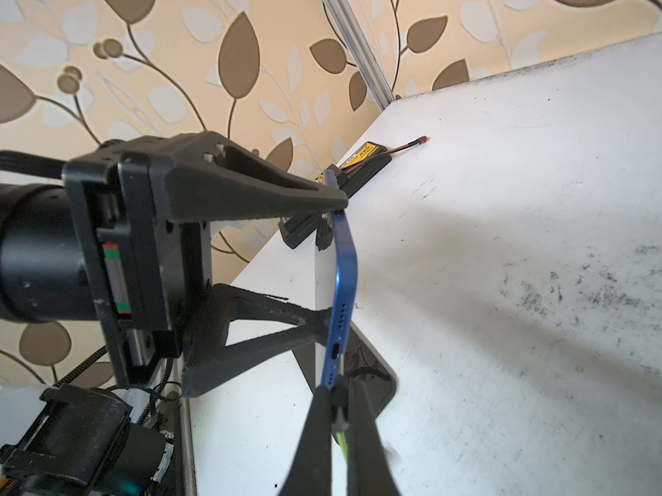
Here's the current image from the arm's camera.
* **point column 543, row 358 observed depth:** 19.8cm
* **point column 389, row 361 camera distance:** 26.7cm
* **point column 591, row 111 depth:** 31.0cm
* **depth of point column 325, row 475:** 6.3cm
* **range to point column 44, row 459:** 26.7cm
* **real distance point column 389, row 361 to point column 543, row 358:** 12.1cm
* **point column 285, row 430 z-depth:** 28.8cm
